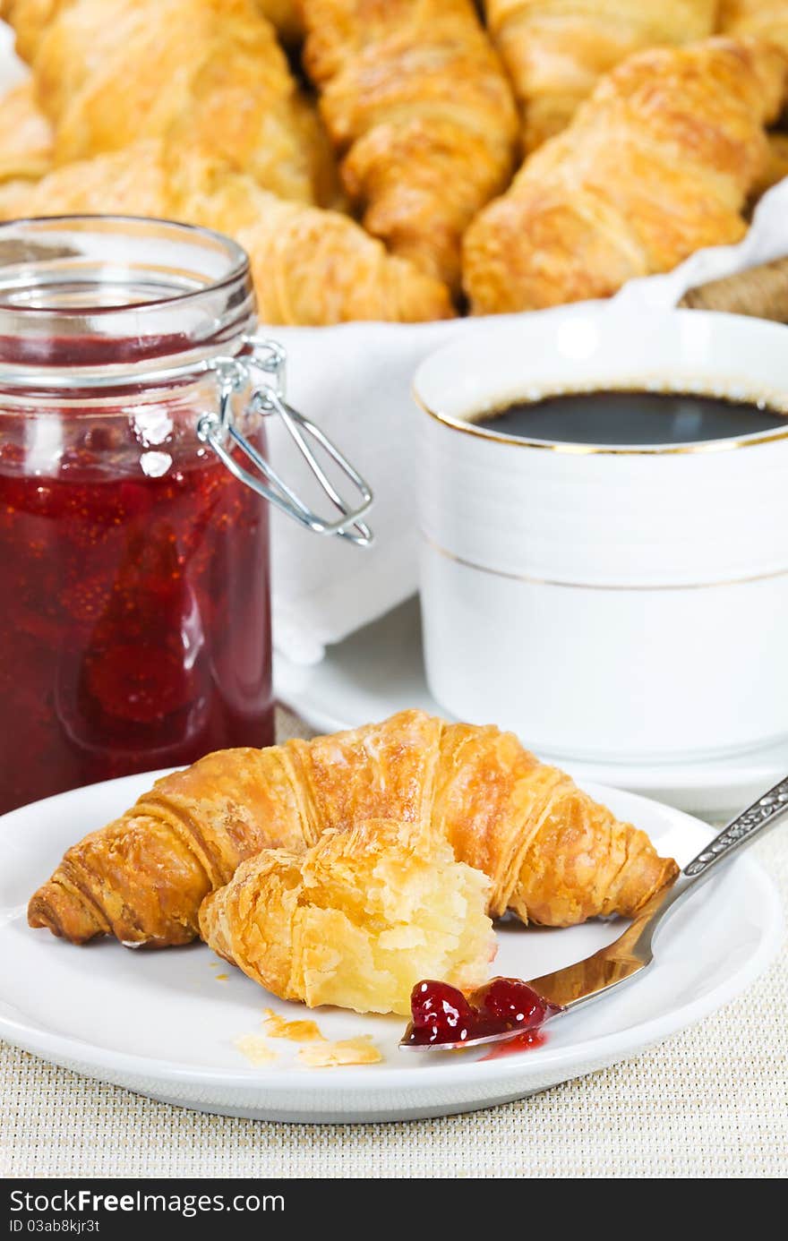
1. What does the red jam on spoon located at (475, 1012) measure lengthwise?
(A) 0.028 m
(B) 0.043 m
A
